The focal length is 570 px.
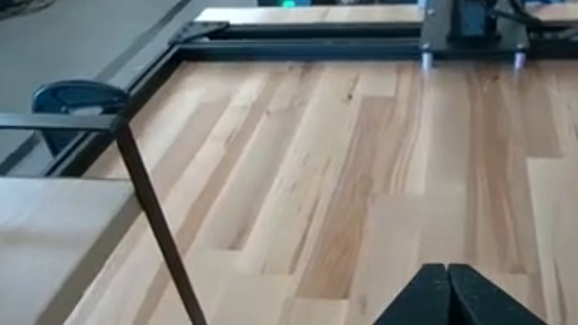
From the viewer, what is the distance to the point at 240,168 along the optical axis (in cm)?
54.4

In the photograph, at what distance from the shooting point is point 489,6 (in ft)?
2.055

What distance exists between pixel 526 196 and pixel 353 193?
0.478ft

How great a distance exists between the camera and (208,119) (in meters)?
0.631

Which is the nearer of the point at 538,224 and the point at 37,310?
the point at 37,310

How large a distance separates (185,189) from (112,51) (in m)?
2.983

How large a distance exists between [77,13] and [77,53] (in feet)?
2.249

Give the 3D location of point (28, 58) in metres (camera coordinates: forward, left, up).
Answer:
(3.401, 1.373, 0.553)

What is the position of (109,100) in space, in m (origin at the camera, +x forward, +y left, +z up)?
(0.644, 0.184, 0.064)

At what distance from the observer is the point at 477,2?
0.628 meters

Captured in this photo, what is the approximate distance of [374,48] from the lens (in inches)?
27.30

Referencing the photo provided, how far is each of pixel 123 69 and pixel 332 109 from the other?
267.4cm

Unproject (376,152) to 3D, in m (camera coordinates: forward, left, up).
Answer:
(0.530, -0.083, 0.009)

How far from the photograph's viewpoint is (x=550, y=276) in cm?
36.6

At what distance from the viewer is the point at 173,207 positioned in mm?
510

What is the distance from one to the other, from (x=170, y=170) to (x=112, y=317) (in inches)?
6.92

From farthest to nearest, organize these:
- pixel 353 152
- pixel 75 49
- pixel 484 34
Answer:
1. pixel 75 49
2. pixel 484 34
3. pixel 353 152

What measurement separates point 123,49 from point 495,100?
9.877 ft

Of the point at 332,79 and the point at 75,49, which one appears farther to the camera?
the point at 75,49

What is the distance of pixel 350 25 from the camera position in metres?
0.751

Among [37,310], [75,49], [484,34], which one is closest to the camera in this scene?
[37,310]

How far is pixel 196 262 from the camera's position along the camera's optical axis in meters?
0.446
